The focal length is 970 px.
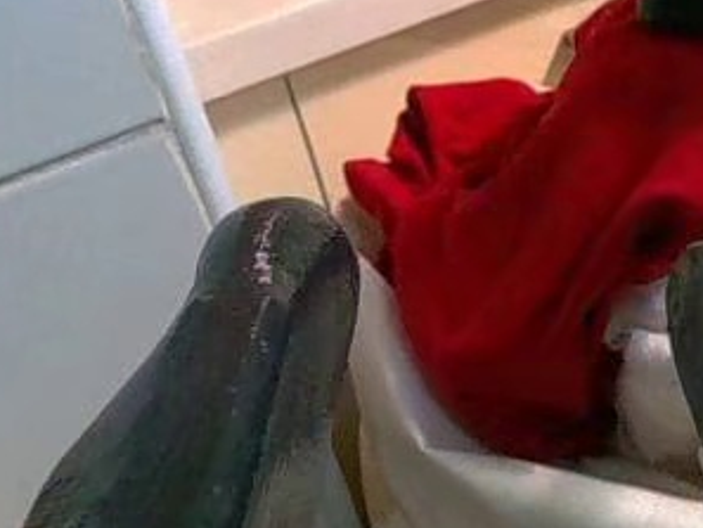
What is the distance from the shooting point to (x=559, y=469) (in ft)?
1.075

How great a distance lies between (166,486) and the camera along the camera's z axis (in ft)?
0.208

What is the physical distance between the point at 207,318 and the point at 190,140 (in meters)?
0.238

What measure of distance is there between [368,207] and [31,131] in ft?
0.664

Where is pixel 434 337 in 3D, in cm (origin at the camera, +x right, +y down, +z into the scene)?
(3.2, 2.8, 37.4)

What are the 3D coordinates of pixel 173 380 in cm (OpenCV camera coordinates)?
(-1.2, 0.8, 7.0)

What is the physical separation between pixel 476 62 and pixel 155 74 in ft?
1.431

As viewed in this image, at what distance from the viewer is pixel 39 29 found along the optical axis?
0.273 m

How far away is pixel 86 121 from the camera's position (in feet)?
0.957

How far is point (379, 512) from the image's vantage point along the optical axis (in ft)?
1.416

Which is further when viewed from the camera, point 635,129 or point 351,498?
point 351,498

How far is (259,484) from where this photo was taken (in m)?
0.067

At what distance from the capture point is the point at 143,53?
0.941ft

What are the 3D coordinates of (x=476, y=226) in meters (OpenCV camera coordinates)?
(0.048, -0.014, 0.365)

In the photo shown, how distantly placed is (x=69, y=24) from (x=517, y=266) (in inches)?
6.71

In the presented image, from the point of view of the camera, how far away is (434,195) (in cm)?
42.3

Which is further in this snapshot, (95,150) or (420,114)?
(420,114)

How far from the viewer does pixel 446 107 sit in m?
0.483

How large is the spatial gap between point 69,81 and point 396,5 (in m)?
0.376

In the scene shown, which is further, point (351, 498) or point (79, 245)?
point (351, 498)

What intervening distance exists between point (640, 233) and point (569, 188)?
0.106ft
